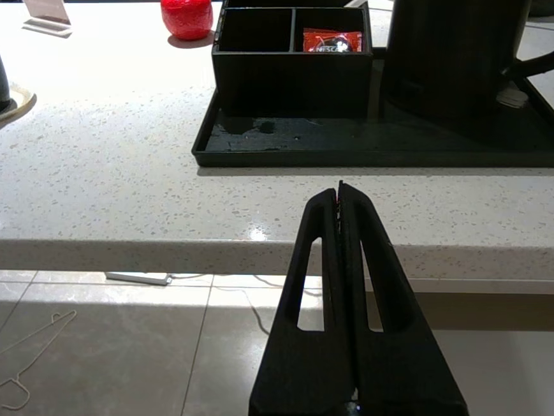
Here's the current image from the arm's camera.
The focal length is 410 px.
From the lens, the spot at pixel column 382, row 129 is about 40.1 cm away.
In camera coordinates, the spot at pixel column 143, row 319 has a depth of 122.8 cm.
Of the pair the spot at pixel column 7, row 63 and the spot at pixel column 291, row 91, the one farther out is the spot at pixel column 7, row 63.
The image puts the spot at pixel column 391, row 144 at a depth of 38.2 cm.
